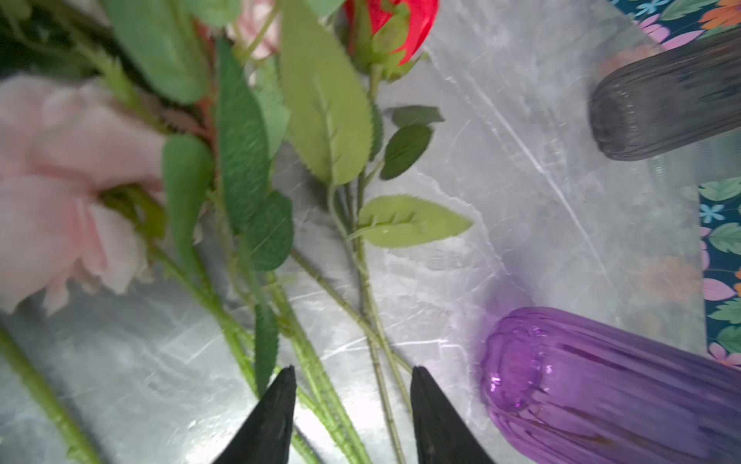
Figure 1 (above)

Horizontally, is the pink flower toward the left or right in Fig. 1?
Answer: left
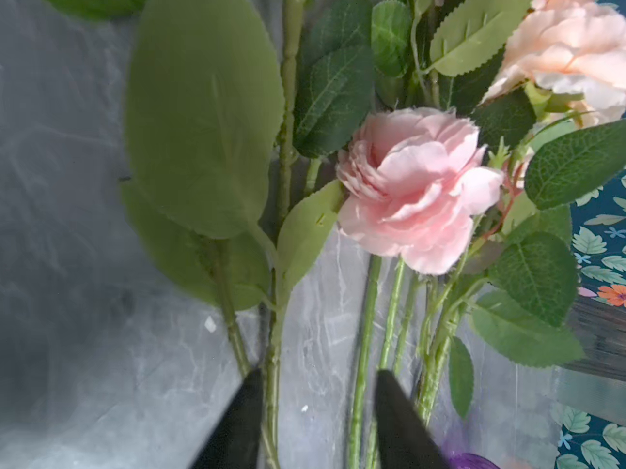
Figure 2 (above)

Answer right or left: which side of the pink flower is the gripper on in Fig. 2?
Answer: left
